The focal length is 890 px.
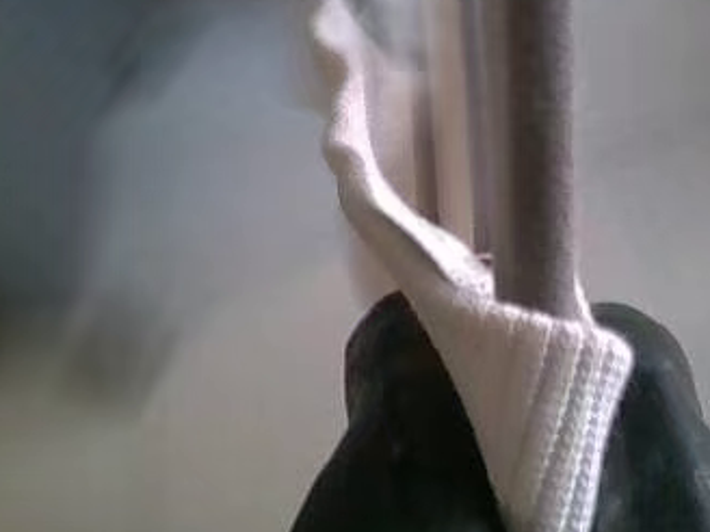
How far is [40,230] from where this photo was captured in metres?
0.874

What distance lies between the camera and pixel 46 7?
93.1 centimetres

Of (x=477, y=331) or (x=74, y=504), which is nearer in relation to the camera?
(x=477, y=331)

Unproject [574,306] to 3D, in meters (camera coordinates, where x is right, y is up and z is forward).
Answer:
(0.016, -0.003, 0.063)

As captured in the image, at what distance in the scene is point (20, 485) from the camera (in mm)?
896

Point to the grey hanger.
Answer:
[531, 48]

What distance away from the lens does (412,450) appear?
0.202 feet

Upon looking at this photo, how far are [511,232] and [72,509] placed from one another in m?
0.888

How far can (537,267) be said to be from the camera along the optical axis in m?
0.063

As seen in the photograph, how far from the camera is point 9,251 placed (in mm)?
844

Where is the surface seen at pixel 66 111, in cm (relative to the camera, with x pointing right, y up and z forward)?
(-29.7, 16.0, 93.0)

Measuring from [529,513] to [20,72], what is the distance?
2.991 ft

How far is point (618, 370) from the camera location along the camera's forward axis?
5.9cm

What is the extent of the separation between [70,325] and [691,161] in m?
0.643

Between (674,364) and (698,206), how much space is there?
837 mm

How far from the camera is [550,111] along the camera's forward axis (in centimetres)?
6.2

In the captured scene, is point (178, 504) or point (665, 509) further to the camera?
point (178, 504)
